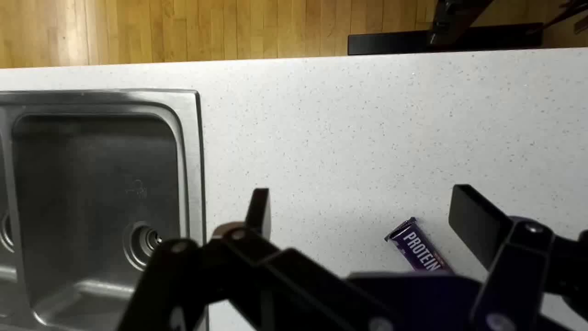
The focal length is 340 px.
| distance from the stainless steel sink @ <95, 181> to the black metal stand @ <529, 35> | 54.3 inches |
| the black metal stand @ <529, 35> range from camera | 44.9 inches |
